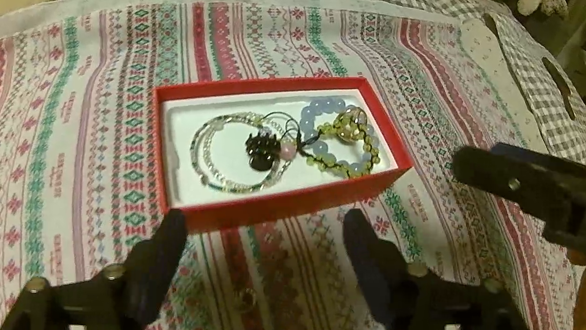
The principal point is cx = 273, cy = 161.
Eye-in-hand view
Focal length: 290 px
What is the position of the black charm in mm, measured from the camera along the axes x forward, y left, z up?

(188, 0, -2)

